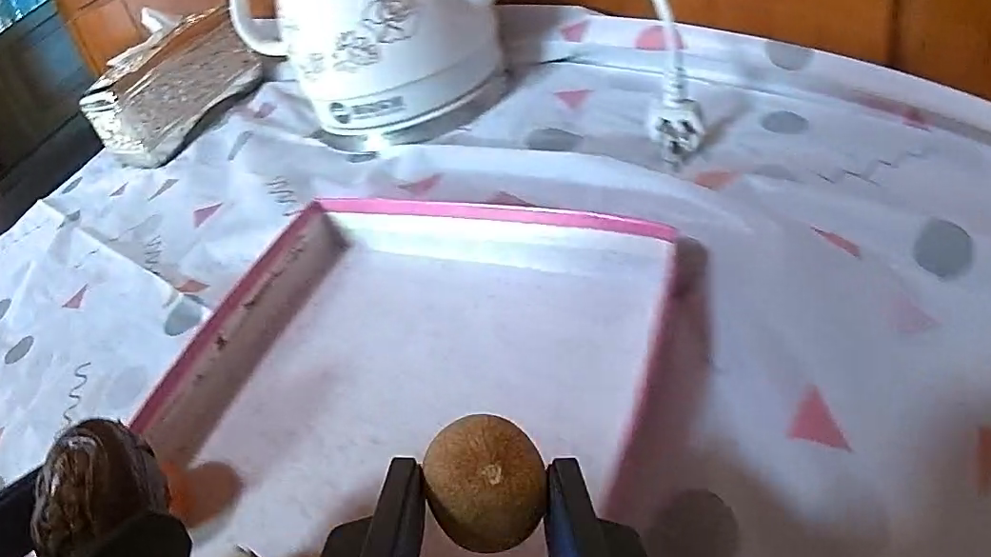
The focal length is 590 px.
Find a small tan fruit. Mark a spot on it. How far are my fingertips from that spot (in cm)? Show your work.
Where the fingertips would meet: pixel (485, 479), depth ≈ 12.9 cm
Small tan fruit: pixel (484, 497), depth ≈ 10.6 cm
Forward = object depth − fingertip depth = 10.6 − 12.9 = -2.3 cm
Right of the fingertips ≈ 0.0 cm
Down from the fingertips ≈ -0.3 cm
Distance = √(forward² + right² + down²) = √((-2.3)² + 0.0² + (-0.3)²) = 2.3 cm
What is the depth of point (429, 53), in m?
0.340
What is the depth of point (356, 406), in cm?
22.8
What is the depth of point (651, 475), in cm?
18.2
